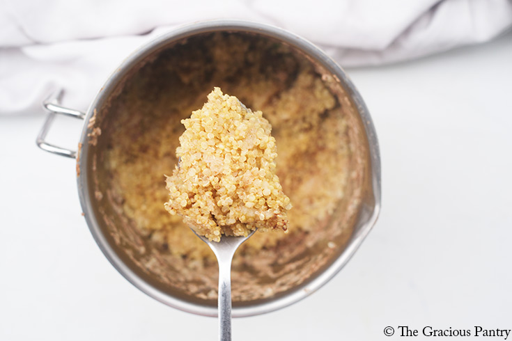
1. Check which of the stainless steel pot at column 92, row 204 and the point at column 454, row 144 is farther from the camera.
point at column 454, row 144
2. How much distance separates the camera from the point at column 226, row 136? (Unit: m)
0.255
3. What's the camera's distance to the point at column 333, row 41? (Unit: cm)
32.8
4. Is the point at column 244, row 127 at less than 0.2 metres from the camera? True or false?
False
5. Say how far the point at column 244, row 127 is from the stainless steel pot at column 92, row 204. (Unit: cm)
9.8
